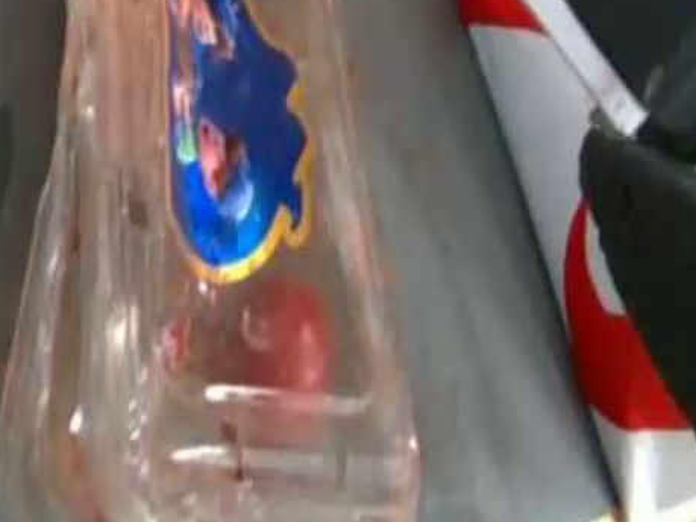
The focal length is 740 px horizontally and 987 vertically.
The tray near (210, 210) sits 5.2 inches from the camera.
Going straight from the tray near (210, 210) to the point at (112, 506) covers 1.7 inches.
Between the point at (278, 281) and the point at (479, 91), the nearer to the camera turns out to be the point at (278, 281).
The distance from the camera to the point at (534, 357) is 14.7 inches.
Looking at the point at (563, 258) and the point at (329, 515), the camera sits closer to the point at (329, 515).
